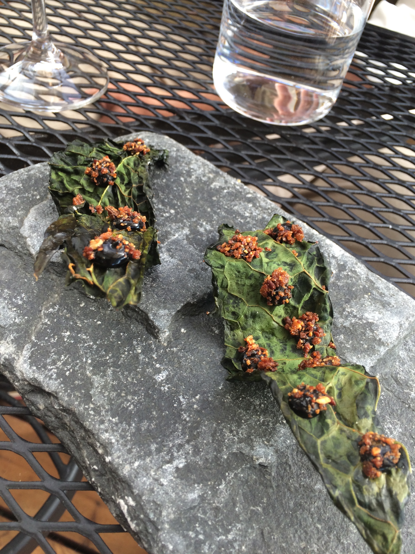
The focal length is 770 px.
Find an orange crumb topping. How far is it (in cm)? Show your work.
Position in the image: (378, 453)
Edges: (375, 478), (379, 435)
Size in the image = √((379 − 375)² + (478 − 435)²) = 43 px
Actual size ≈ 1.9 cm
Depth = focal length × actual size / size in the image = 770 × 1.9 / 43 = 34.0 cm
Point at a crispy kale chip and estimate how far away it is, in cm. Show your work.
Position in the image: (104, 216)
Edges: (104, 296), (106, 140)
Size in the image = √((106 − 104)² + (296 − 140)²) = 156 px
Actual size ≈ 8.4 cm
Depth = focal length × actual size / size in the image = 770 × 8.4 / 156 = 41.5 cm
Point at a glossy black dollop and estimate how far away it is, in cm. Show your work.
Position in the image: (111, 255)
Edges: (94, 259), (125, 251)
Size in the image = √((125 − 94)² + (259 − 251)²) = 32 px
Actual size ≈ 1.5 cm
Depth = focal length × actual size / size in the image = 770 × 1.5 / 32 = 36.1 cm
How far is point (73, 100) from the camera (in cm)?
54.7
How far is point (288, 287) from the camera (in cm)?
40.2
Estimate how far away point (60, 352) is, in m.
0.396
